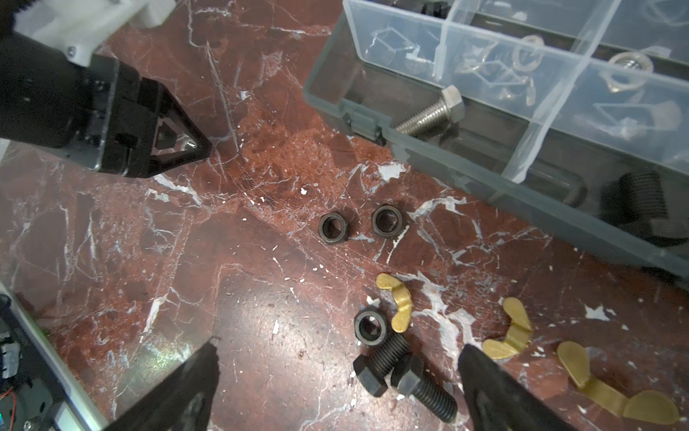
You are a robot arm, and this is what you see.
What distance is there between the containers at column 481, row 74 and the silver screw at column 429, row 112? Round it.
Measured point to point, the containers at column 481, row 74 and the silver screw at column 429, row 112 are 4 cm apart.
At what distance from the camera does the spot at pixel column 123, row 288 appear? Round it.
The scene depth at the spot at pixel column 123, row 288 is 27 cm.
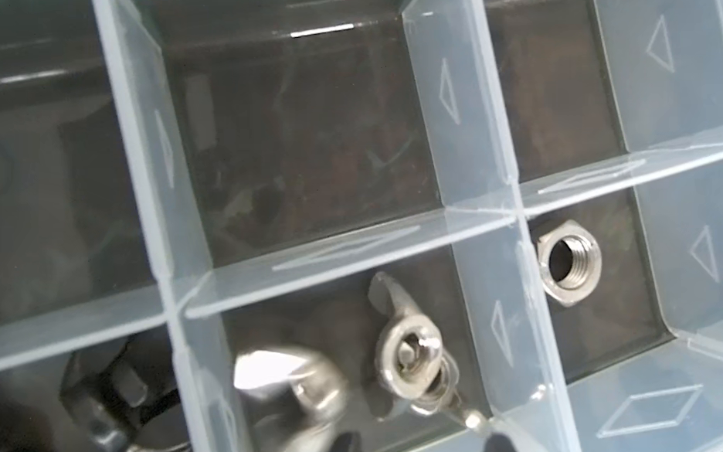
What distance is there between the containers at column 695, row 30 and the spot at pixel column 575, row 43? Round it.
Measured point to point, the containers at column 695, row 30 and the spot at pixel column 575, row 43 are 5 cm apart.
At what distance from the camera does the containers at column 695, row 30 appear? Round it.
The scene depth at the containers at column 695, row 30 is 13 cm.
